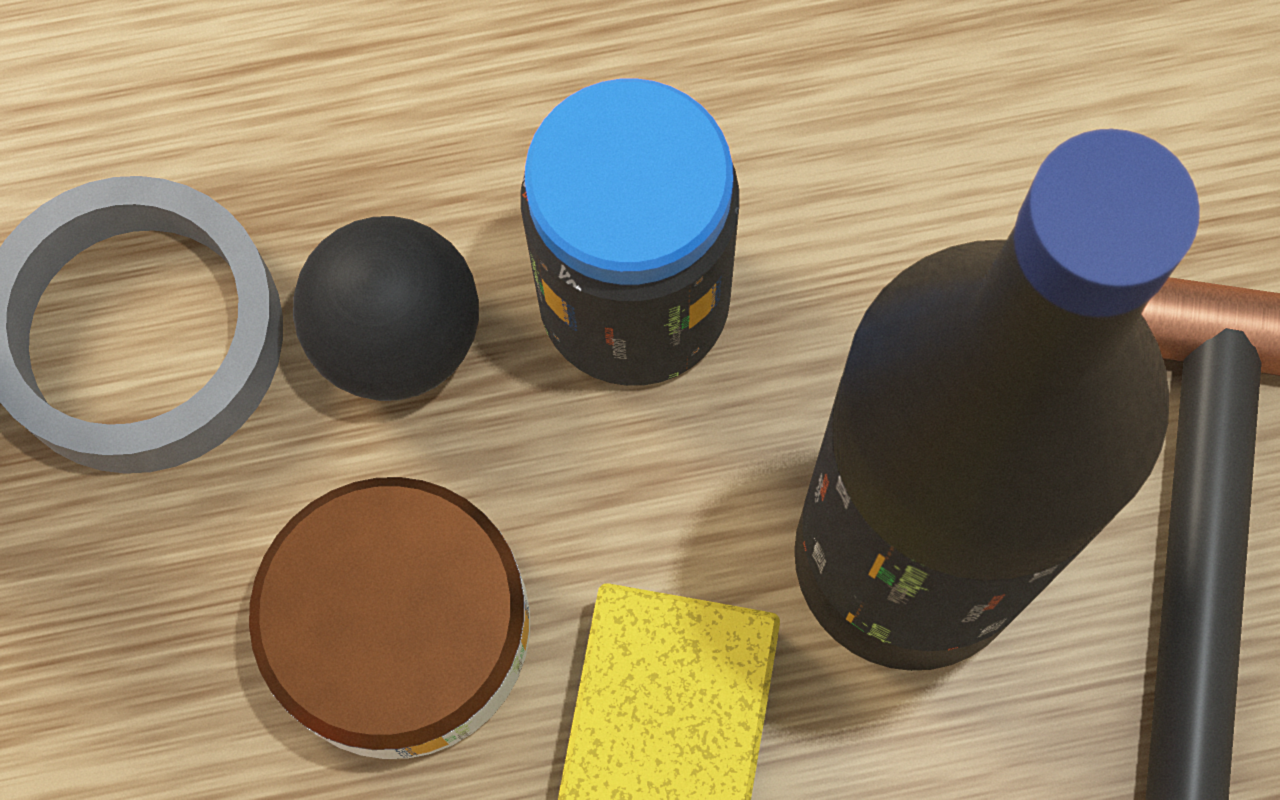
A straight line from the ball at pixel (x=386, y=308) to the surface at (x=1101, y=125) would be 25.9 centimetres long.
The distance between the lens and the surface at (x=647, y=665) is 60.0 centimetres.
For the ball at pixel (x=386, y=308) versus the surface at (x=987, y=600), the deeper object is the ball at pixel (x=386, y=308).
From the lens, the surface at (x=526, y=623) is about 61.0 centimetres away.
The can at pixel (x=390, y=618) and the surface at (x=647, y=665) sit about 8.0 centimetres from each other.
